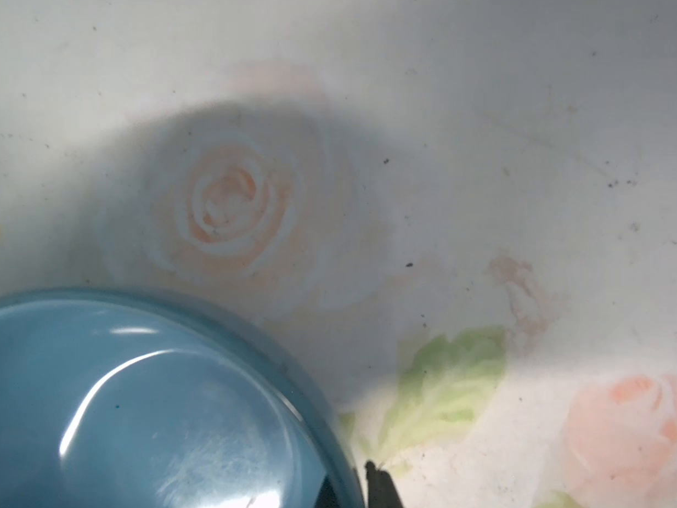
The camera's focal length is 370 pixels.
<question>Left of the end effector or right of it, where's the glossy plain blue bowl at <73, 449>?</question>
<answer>Left</answer>
